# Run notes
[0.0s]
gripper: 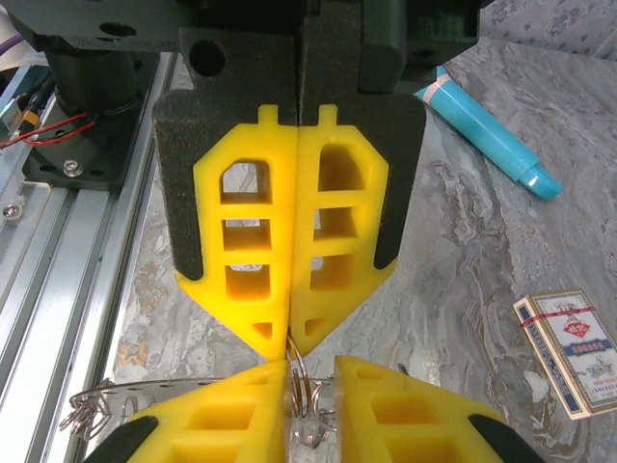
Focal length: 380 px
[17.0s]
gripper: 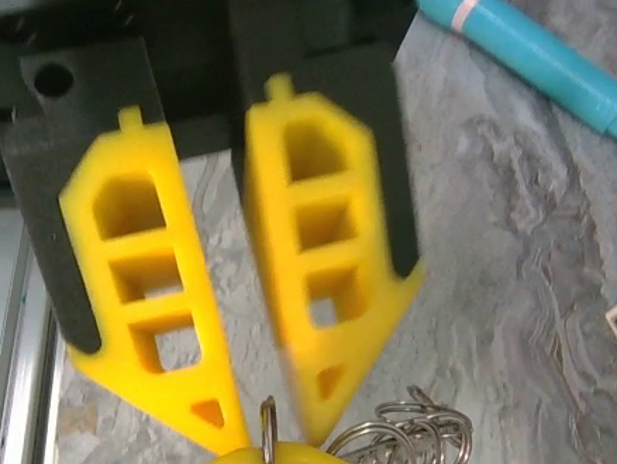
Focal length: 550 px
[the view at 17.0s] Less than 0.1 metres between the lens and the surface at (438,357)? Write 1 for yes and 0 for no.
0
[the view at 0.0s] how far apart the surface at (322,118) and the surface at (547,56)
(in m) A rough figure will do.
Around 0.70 metres.
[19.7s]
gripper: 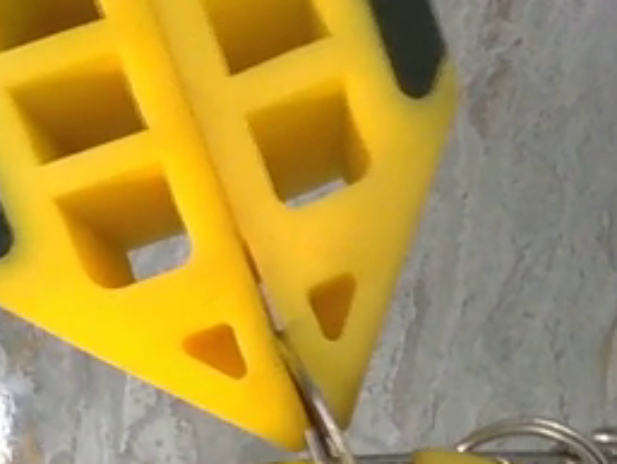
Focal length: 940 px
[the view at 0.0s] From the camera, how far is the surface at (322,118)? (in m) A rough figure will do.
Around 0.07 metres.
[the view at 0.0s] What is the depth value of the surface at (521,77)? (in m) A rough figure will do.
Around 0.54 metres.
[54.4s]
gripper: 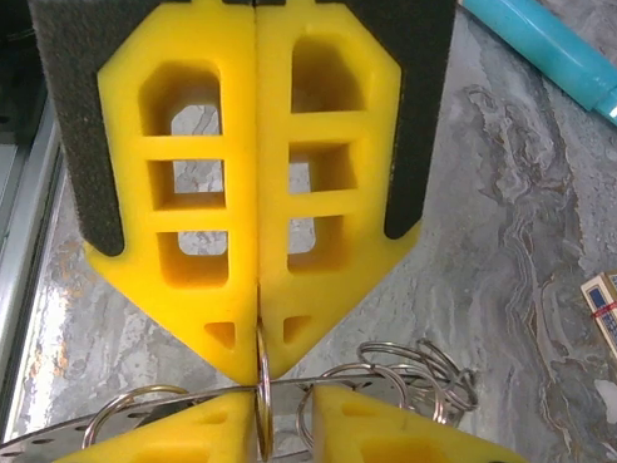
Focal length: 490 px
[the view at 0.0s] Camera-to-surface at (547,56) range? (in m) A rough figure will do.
Around 0.60 metres.
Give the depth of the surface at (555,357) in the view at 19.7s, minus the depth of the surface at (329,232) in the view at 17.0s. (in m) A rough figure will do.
0.17 metres.
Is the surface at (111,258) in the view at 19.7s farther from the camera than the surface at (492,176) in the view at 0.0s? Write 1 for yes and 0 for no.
0
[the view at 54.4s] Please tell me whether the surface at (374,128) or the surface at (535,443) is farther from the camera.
The surface at (535,443).
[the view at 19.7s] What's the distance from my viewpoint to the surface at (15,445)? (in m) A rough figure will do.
Around 0.27 metres.
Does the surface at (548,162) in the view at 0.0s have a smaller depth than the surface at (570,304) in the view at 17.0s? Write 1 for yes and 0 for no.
0
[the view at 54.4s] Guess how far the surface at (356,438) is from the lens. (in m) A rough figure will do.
Around 0.07 metres.
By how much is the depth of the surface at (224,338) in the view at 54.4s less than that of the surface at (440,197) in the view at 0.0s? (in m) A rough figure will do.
0.28 metres.
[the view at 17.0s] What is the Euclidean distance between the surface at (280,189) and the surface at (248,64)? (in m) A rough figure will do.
Around 0.02 metres.
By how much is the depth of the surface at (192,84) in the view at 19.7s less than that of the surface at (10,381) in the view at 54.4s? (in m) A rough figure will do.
0.13 metres.
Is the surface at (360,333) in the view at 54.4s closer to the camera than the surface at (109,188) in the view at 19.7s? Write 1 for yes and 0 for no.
0
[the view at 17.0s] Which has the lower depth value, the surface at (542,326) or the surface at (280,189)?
The surface at (280,189).
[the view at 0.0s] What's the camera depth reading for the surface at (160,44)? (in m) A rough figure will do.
Around 0.08 metres.
